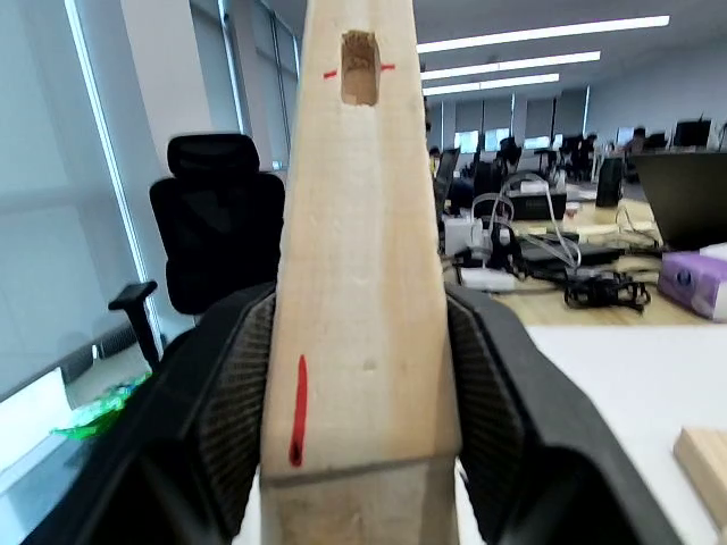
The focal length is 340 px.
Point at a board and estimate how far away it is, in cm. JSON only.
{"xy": [361, 439], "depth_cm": 6.7}
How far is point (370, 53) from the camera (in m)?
0.107
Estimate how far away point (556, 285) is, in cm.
61.8
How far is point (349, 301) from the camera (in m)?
0.077
